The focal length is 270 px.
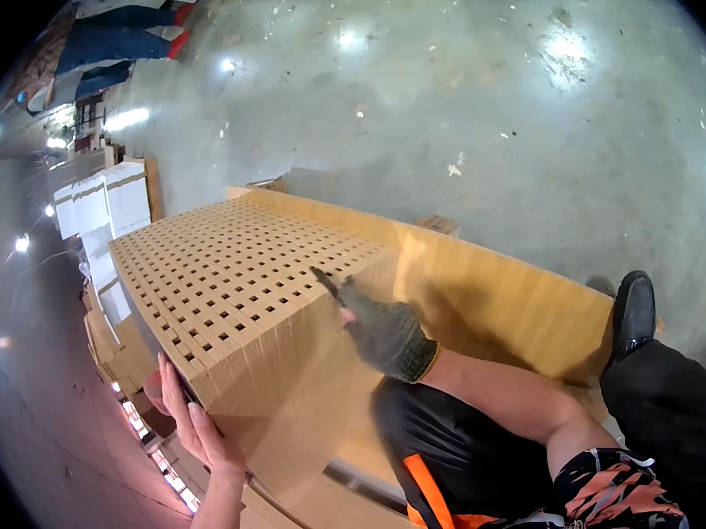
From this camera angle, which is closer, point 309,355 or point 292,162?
point 309,355

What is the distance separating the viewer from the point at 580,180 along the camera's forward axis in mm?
376

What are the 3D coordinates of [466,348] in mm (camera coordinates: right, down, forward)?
(227, 169, 494)

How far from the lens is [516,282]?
1.279 feet

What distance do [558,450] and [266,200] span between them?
2.480 ft

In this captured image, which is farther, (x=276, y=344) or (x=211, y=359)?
(x=276, y=344)

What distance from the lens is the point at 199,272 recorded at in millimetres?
351

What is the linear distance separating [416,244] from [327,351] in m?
0.244

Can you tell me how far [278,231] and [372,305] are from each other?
0.914 ft

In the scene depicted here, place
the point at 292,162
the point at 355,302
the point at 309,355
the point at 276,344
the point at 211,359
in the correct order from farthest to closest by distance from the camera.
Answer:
the point at 292,162 > the point at 309,355 > the point at 355,302 > the point at 276,344 > the point at 211,359

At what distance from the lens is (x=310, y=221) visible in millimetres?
570

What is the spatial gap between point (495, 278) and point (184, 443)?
502 millimetres

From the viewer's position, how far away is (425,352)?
29.8 cm

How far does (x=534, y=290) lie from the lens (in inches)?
14.67

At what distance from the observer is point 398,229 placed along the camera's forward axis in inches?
19.09

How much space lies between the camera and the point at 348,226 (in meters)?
0.554

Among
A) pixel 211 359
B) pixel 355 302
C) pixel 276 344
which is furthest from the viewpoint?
pixel 355 302

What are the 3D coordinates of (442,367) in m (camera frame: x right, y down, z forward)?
(0.103, 0.119, 0.286)

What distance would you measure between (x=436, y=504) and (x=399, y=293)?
15.60 inches

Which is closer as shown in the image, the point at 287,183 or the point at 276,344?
the point at 276,344

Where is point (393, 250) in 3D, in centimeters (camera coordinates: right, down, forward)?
(7.3, -2.5, 48.9)

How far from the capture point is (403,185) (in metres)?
0.593

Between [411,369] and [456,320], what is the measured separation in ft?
0.777
